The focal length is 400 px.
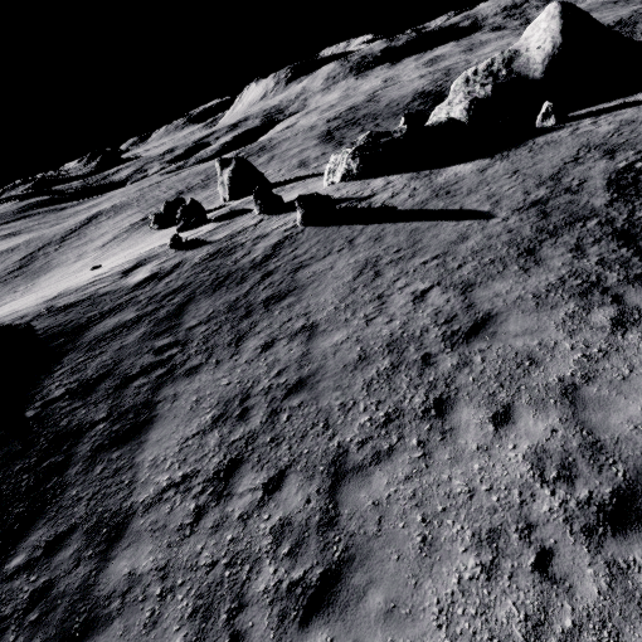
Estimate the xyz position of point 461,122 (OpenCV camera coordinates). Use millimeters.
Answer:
(9048, -12877, 25585)

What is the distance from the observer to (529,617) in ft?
16.1

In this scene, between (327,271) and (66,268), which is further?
(66,268)

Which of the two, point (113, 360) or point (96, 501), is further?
point (113, 360)

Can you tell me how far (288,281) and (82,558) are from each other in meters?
8.79

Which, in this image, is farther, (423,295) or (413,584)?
(423,295)

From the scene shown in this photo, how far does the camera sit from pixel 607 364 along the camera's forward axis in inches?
290

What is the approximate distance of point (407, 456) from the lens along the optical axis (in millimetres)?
7014

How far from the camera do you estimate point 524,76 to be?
25973 mm

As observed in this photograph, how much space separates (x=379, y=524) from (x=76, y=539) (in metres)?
5.51

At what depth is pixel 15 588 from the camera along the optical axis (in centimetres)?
688

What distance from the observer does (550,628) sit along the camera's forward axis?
189 inches

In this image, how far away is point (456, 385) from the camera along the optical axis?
26.0ft

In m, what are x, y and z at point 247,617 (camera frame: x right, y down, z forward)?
(-1.02, 4.02, 5.73)

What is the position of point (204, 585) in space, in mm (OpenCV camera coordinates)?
(-1751, 3938, 6228)

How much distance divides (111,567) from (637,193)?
15651 mm

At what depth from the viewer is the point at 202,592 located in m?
6.16

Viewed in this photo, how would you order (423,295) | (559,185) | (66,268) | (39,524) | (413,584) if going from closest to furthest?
(413,584), (39,524), (423,295), (559,185), (66,268)

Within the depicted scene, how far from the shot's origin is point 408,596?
543cm

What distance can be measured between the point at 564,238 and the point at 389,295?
4.91 metres

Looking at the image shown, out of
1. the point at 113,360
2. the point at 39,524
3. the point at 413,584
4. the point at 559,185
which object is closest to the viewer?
the point at 413,584

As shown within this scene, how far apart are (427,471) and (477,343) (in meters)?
3.21

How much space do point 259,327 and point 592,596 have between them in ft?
28.5
